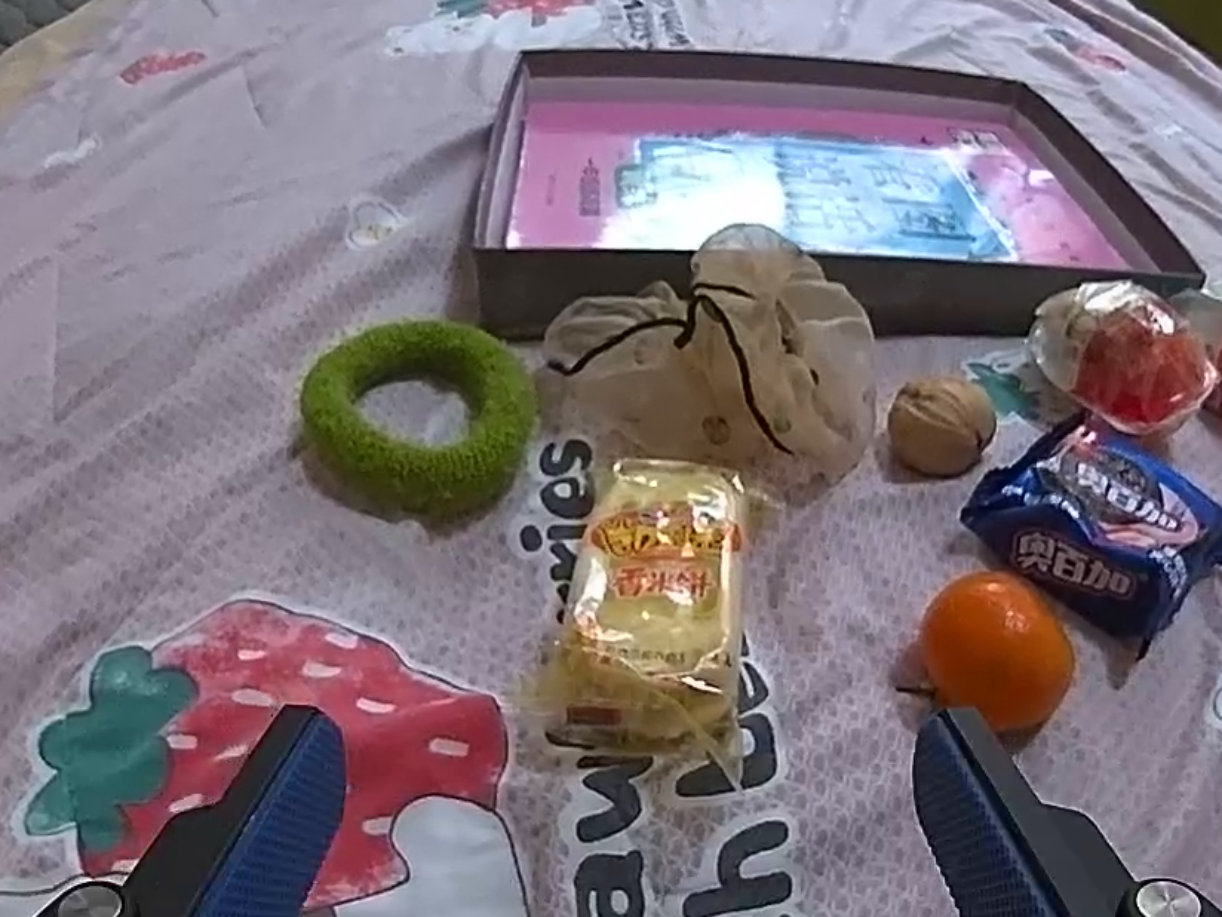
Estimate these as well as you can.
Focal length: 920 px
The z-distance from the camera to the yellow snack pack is nineteen centimetres.
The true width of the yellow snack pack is four centimetres.
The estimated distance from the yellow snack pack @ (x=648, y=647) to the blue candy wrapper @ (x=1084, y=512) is twelve centimetres.
